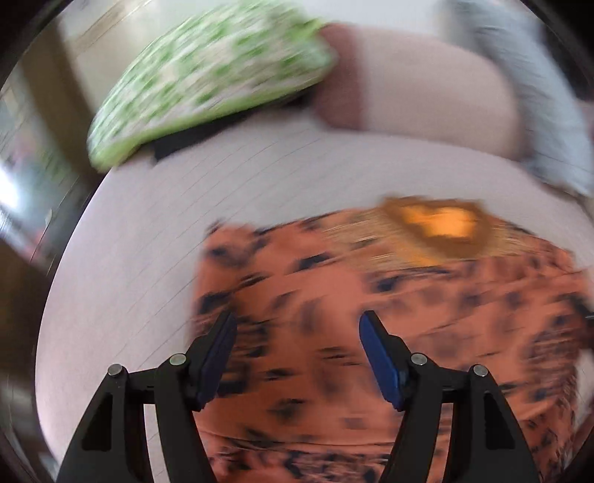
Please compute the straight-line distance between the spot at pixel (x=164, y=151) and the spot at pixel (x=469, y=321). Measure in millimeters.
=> 515
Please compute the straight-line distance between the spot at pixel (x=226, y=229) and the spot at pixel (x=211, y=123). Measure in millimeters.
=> 265
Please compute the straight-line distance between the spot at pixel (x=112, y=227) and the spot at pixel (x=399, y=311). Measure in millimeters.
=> 421
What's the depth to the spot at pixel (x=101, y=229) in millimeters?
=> 296
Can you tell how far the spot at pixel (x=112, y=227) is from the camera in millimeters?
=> 291
